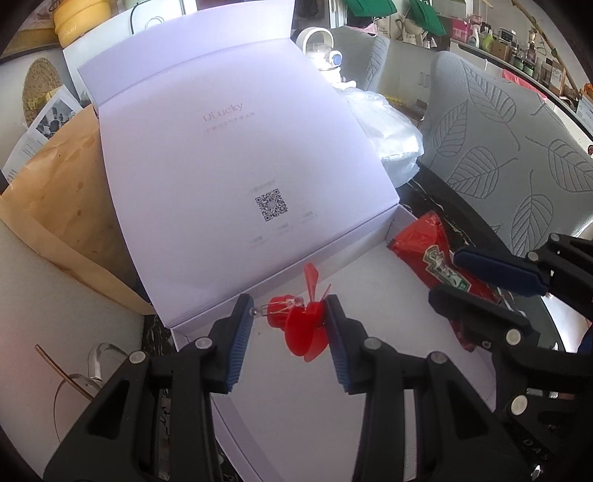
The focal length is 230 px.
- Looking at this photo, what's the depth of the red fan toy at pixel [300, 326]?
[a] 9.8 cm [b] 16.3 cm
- a
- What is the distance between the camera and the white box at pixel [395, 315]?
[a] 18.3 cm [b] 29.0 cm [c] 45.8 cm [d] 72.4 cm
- a
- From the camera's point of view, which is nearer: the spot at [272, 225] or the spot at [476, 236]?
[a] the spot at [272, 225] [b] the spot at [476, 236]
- a
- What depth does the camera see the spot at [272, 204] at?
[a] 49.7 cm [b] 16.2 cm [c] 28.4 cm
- b
